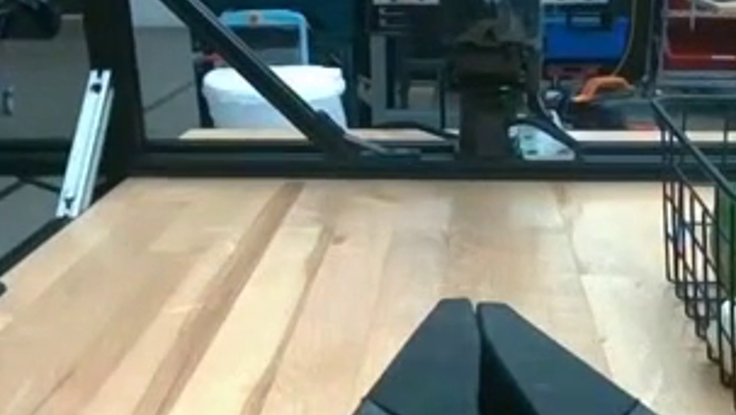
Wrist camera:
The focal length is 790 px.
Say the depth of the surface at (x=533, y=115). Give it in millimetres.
Roughly 786 mm
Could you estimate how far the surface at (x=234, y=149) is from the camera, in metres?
Roughly 0.816 m
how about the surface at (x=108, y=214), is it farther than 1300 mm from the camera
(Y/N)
N
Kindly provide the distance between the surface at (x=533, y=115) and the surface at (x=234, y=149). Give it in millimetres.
Roughly 306 mm
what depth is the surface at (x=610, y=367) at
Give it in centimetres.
Roughly 43.9 cm
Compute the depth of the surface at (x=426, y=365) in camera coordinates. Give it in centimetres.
Roughly 8.4 cm
